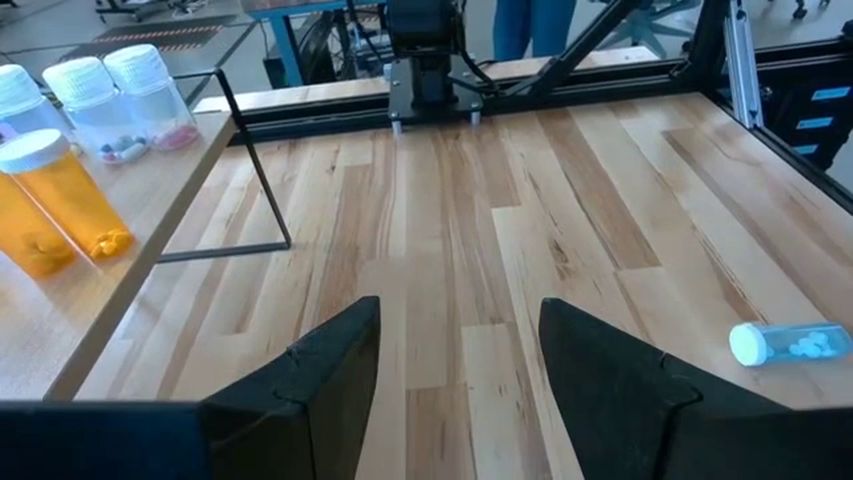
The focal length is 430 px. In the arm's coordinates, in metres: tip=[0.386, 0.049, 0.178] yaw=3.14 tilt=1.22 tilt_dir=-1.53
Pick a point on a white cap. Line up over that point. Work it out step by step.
White cap: at (77, 79)
Spot straight below the gripper: below the picture
Gap right in the picture ~ -0.223 m
Gap up in the picture ~ 0.192 m
Picture right, in the arm's axes = (cos(yaw), sin(yaw)) = (cos(3.14), sin(3.14)) = (-1.000, 0.002)
Picture up, in the arm's axes = (-sin(yaw), cos(yaw)) = (-0.002, -1.000)
Move = gap right * picture right + gap up * picture up = -0.223 * (-1.000, 0.002) + 0.192 * (-0.002, -1.000) = (0.223, -0.192) m
Goal = tip + move = (0.386, 0.049) + (0.223, -0.192) = (0.609, -0.143) m
Length of the move = sqrt(0.223**2 + (-0.192)**2) = 0.294 m
Lined up before moving (within 0.02 m)? 0.294 >= 0.02, so no
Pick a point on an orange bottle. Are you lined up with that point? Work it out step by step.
Orange bottle: at (33, 244)
Spot straight below the gripper: below the picture
Gap right in the picture ~ -0.206 m
Gap up in the picture ~ 0.086 m
Picture right, in the arm's axes = (cos(yaw), sin(yaw)) = (cos(3.14), sin(3.14)) = (-1.000, 0.002)
Picture up, in the arm's axes = (-sin(yaw), cos(yaw)) = (-0.002, -1.000)
Move = gap right * picture right + gap up * picture up = -0.206 * (-1.000, 0.002) + 0.086 * (-0.002, -1.000) = (0.206, -0.086) m
Goal = tip + move = (0.386, 0.049) + (0.206, -0.086) = (0.592, -0.037) m
Length of the move = sqrt(0.206**2 + (-0.086)**2) = 0.223 m
Lined up (within 0.02 m)? 0.223 >= 0.02, so no
